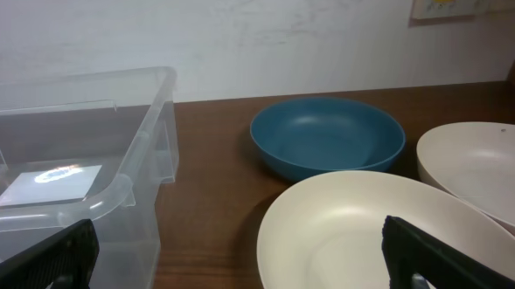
**If the gripper moves 0.064 m in the direction it points, is it still short of the white bowl at pixel column 319, row 252, or not? (yes/no)**
yes

**which direction should the robot hand go, and how much, to face the white bowl at pixel column 319, row 252 straight on
Use metres.**
0.084 m to the right and 0.151 m down

